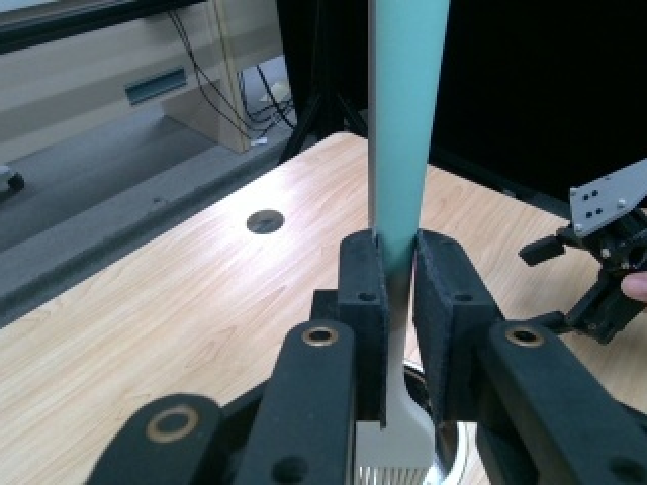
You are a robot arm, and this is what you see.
> Could you estimate how far the surface at [41, 73] is from the camera? Report lengths in centimetres.
124.6
> What is the distance between the camera and the teal handle near [407, 122]? Report lengths in centimetres.
8.2
> distance camera the surface at [217, 370]
Report lengths in centimetres.
42.1
> How far into the scene is the surface at [209, 289], counting from the camera? Report lengths in centimetres.
49.8
> Estimate how far the teal handle near [407, 122] lies from the surface at [255, 47] in the physical scene. Report lengths in centimetres.
180.1
> Between the surface at [41, 73] and the surface at [199, 112], how far is it? Report lengths in centimetres.
70.8
